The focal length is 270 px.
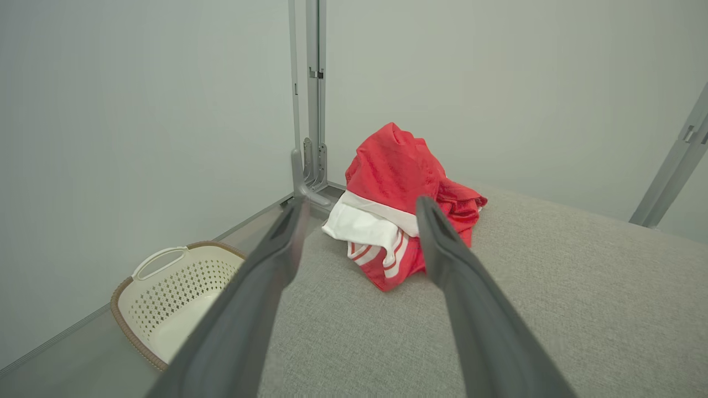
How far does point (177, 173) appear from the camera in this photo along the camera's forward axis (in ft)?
1.975

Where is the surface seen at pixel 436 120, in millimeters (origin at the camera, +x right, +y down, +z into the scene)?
(246, -209, 813)

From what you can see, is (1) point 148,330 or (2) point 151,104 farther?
(1) point 148,330

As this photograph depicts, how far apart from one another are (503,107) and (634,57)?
0.273 meters

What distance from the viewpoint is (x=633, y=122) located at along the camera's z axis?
59.5 centimetres

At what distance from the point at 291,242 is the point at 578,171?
854 mm

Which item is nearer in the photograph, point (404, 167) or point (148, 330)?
point (404, 167)

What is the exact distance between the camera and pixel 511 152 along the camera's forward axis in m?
0.748

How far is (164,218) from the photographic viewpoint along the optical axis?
602 mm

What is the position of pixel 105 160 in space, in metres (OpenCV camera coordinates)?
(-0.452, -0.054, 0.478)

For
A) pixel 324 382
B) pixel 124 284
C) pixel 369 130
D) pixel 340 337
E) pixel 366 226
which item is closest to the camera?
pixel 324 382

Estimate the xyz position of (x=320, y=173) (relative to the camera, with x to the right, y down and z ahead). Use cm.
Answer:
(-13.6, -6.7, 110.6)

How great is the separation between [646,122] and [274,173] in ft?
3.204

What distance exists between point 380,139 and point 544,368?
31.3 cm

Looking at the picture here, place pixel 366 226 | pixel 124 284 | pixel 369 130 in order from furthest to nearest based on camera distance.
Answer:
pixel 369 130 → pixel 124 284 → pixel 366 226

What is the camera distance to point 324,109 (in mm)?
988

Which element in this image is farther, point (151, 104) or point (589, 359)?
point (151, 104)

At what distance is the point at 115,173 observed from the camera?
49.8cm

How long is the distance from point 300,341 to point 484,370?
0.778 ft

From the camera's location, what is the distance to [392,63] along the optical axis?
0.808 metres

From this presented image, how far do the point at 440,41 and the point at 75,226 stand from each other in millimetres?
906

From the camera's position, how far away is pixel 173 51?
52.7 centimetres

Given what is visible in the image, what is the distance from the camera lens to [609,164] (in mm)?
648
